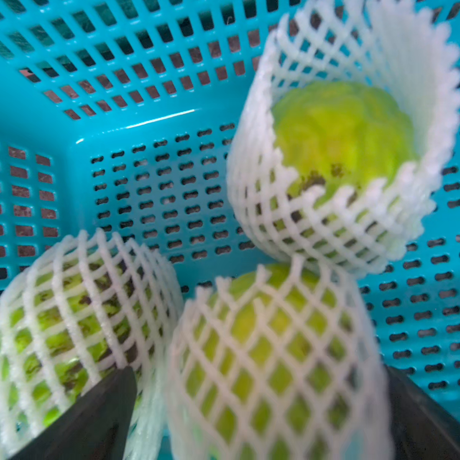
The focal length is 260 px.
Find: distance between gripper tips and the teal basket seen at (143, 119). I need it in cm. Digits only.
16.3
